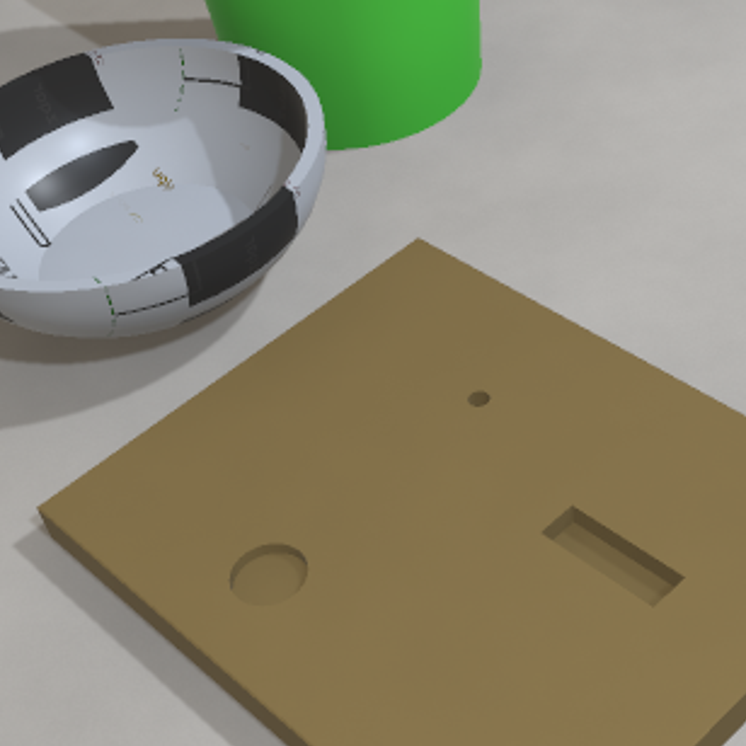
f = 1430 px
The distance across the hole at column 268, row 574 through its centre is 0.019m.
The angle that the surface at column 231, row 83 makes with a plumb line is 16°.
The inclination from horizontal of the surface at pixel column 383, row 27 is 87°.
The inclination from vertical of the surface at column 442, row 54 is 4°.
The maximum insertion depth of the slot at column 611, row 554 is 0.006m.
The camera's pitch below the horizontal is 42°.
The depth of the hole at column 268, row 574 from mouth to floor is 0.004m.
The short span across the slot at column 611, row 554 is 0.011m.
